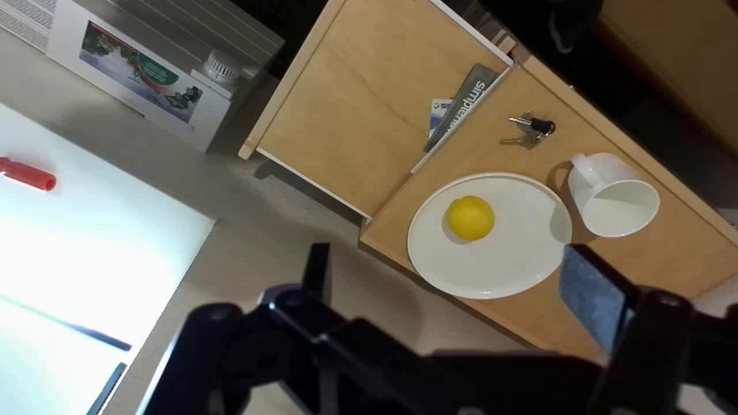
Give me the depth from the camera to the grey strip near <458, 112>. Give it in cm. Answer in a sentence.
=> The grey strip near <458, 112> sits about 64.7 cm away.
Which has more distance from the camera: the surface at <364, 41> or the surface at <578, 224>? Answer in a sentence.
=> The surface at <578, 224> is further.
